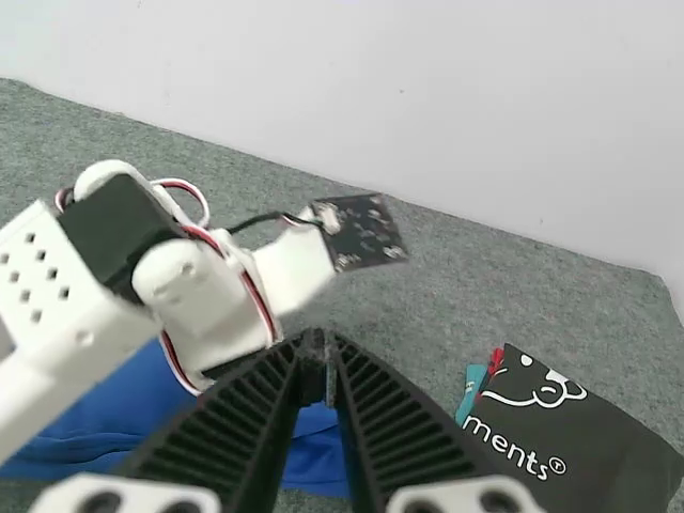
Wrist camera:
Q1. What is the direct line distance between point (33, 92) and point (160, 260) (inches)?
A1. 19.4

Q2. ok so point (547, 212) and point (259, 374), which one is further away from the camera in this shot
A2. point (547, 212)

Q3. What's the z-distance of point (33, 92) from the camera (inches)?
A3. 20.5

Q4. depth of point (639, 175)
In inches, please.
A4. 21.6

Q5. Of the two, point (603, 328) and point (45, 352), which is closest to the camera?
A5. point (45, 352)

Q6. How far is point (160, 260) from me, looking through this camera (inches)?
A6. 6.3

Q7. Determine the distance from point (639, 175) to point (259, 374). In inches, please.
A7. 22.6

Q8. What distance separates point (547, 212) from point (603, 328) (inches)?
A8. 6.0

